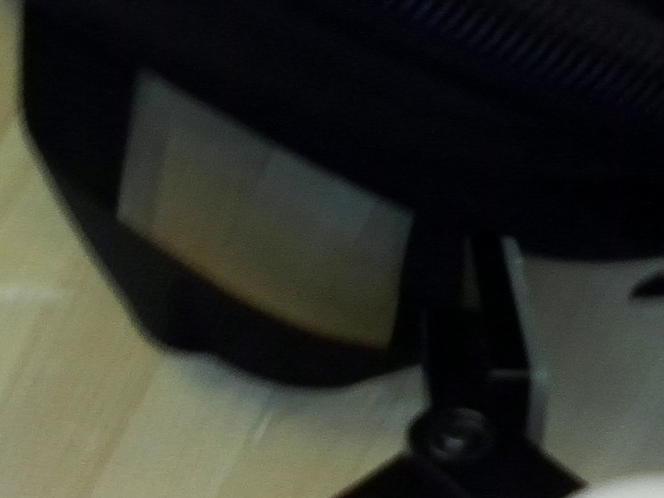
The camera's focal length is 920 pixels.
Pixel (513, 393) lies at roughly 0.107 m from the camera.
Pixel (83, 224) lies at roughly 0.213 m from the camera.
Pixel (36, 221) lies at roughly 0.217 m from the camera.
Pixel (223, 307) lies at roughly 0.217 m from the camera.
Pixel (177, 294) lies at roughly 0.214 m from the camera.
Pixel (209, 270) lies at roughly 0.219 m from the camera.
